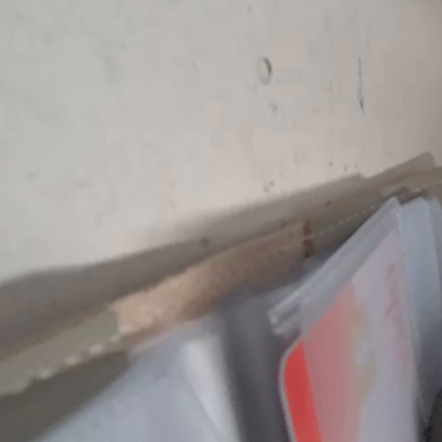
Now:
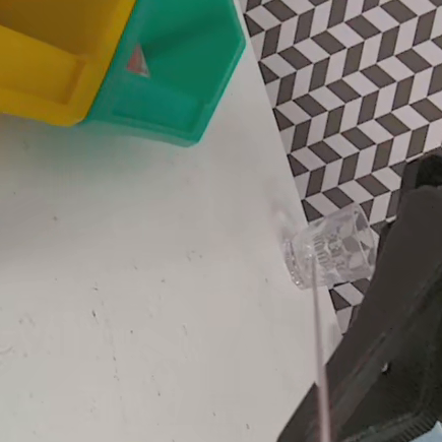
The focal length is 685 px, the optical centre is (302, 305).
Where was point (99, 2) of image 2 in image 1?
out of view
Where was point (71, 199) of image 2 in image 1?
out of view
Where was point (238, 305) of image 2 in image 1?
out of view
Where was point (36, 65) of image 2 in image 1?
out of view
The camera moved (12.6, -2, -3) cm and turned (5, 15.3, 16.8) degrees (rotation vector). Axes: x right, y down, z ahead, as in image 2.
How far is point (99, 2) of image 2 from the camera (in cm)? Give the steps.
In image 1: out of view, so can't triangulate
Depth by eye ≈ 28.7 cm
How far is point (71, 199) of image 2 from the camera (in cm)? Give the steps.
In image 1: out of view, so can't triangulate
Depth by eye ≈ 33.5 cm
